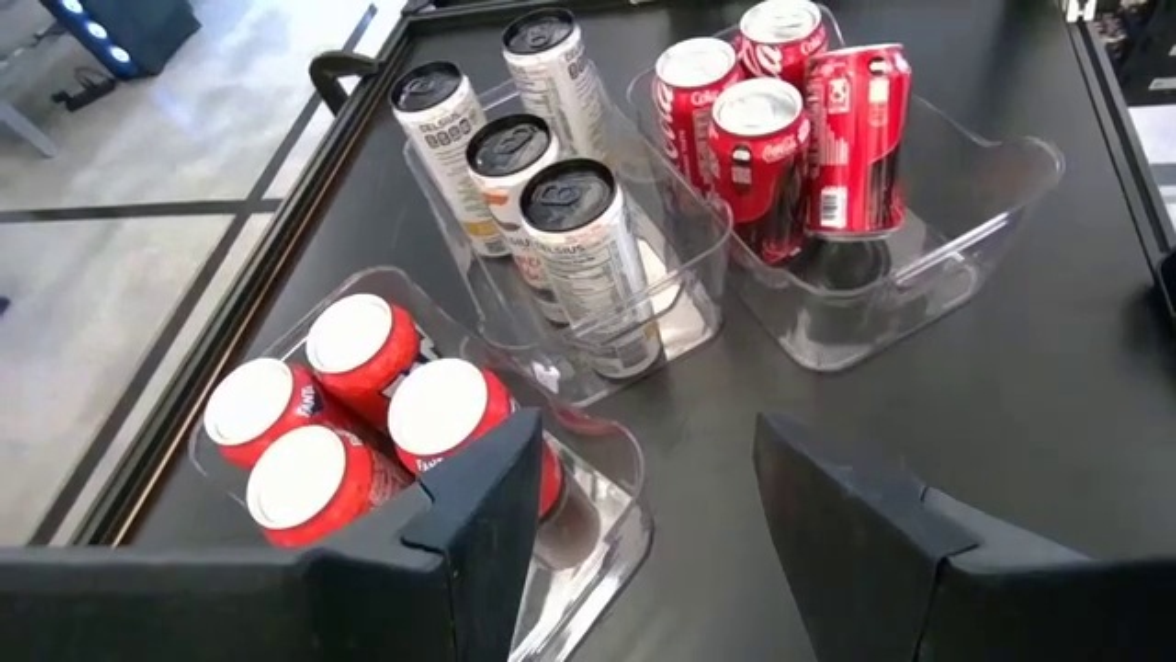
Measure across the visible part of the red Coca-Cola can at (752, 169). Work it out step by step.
Real size ≈ 5.4 cm
Edge pixels: (717, 168), (803, 172)
Apparent size = √((803 - 717)² + (172 - 168)²) = 86 px
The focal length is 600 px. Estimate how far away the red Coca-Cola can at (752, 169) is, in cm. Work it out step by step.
Depth = focal length · real size / apparent size = 600 · 5.4 / 86 = 37.7 cm
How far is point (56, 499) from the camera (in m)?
1.597
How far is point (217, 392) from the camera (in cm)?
34.3
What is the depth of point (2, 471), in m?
1.698
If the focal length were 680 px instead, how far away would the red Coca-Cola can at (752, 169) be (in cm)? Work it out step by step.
Depth = focal length · real size / apparent size = 680 · 5.4 / 86 = 42.7 cm
